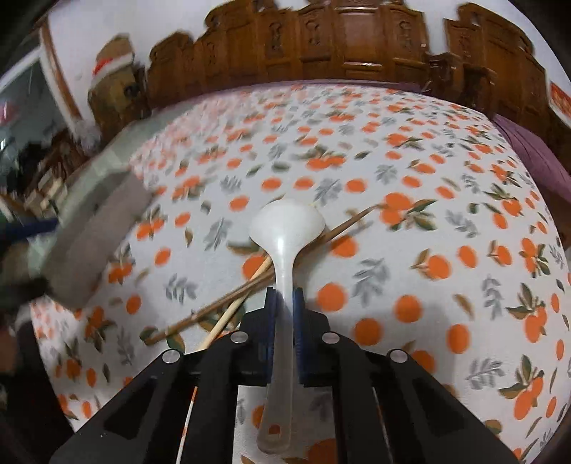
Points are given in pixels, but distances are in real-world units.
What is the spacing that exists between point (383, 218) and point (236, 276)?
0.132 m

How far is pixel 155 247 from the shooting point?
0.207 m

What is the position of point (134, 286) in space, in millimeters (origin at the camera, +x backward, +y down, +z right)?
(-181, 46, -151)

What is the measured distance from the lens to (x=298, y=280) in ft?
0.512

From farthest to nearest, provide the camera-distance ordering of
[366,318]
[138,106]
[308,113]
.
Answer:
1. [138,106]
2. [308,113]
3. [366,318]

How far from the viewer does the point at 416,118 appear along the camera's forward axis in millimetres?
287

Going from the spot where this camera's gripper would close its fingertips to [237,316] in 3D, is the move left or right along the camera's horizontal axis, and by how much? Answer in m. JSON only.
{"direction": "left", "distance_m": 0.034}

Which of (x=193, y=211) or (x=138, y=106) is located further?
(x=138, y=106)

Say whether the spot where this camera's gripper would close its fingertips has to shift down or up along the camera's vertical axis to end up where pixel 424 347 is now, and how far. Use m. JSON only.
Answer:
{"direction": "down", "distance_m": 0.031}

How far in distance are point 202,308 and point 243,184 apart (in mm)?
143

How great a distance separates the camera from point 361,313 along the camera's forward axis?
132 mm

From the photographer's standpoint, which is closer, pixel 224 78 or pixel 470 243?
pixel 470 243

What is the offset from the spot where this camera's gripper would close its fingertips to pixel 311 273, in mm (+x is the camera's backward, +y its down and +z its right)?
(-28, -13, 19)

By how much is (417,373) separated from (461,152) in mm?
311

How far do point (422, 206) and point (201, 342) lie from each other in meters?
0.218

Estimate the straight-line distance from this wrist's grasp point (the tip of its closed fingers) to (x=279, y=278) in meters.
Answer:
0.015

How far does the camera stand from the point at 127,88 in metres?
1.120

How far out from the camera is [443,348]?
102mm

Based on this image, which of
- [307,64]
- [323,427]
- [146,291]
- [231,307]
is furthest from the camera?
[307,64]

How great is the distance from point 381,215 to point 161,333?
0.210 metres

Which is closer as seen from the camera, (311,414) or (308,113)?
(311,414)

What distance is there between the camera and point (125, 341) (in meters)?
0.145

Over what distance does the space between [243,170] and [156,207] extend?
127 mm

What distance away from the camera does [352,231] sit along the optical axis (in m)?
0.173

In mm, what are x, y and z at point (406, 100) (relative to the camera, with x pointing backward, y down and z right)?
(-350, -306, 267)

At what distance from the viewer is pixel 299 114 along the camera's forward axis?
0.345 meters

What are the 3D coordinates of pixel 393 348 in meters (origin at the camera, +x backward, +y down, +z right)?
(-0.113, 0.067, 0.068)
